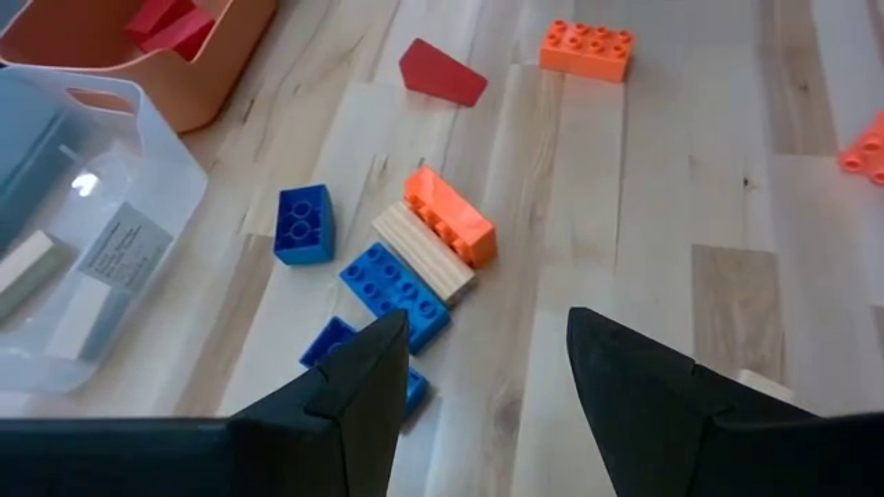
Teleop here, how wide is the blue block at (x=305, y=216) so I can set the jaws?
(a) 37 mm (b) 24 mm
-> a
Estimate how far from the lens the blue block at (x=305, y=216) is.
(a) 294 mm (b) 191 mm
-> a
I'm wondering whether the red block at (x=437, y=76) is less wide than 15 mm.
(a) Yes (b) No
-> b
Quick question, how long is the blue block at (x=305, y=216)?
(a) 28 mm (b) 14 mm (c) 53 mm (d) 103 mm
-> c
